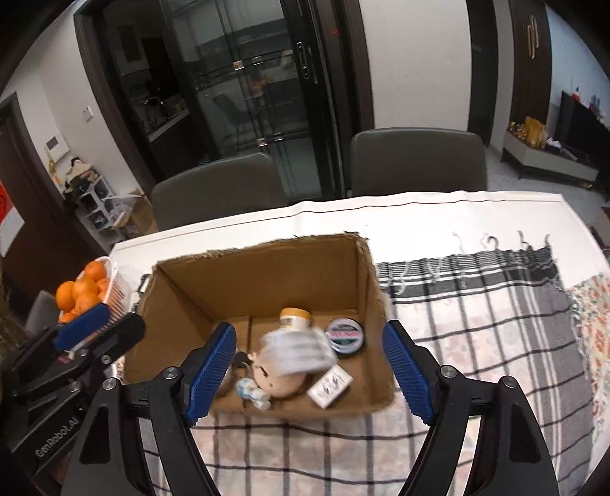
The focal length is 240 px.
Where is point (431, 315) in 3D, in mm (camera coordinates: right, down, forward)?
(174, 74, 295)

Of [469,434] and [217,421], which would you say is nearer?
[469,434]

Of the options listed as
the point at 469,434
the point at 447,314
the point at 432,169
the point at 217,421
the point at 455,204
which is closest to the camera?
the point at 469,434

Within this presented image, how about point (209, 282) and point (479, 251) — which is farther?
point (479, 251)

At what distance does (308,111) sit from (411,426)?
4.567ft

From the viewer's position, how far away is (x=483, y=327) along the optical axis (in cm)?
26.2

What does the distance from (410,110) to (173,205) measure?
1.201m

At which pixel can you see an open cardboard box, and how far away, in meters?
(236, 279), 0.259 meters

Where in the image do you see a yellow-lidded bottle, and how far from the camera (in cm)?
(294,319), 28.1 cm

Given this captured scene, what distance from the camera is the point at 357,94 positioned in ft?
3.169

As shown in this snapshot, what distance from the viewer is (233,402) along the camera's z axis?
26.0 centimetres

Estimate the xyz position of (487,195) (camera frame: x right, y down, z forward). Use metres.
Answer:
(0.428, -0.162, 0.425)

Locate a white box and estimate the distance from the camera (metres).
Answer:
[330, 385], 0.234 metres

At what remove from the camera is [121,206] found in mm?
1247

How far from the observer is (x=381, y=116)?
102.6 centimetres

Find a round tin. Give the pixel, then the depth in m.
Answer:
[345, 336], 0.273 m

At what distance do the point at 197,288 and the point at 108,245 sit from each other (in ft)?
6.348

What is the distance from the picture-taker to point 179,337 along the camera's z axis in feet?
0.829

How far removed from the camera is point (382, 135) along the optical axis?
46.1 centimetres

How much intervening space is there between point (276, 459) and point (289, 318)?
0.188 metres

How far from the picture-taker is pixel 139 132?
3.764 ft
